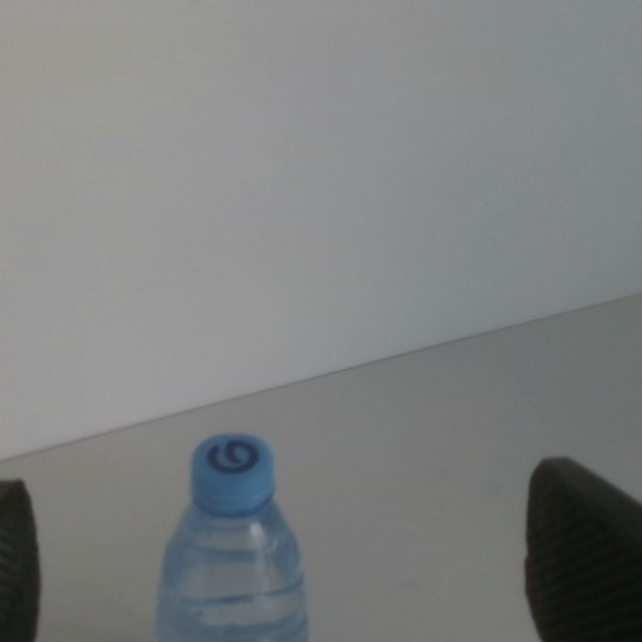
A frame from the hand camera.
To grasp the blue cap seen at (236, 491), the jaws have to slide left.
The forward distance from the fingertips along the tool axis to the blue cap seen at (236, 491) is 7 in.
